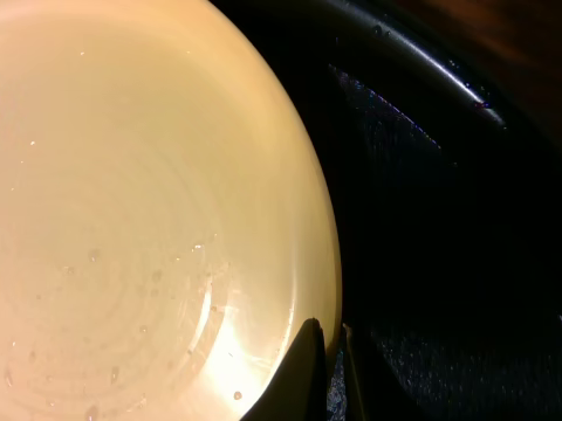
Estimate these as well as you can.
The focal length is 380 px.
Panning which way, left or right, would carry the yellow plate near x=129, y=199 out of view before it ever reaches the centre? right
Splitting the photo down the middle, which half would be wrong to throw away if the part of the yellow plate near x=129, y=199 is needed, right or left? left
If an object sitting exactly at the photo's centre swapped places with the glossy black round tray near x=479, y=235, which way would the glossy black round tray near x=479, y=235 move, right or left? left
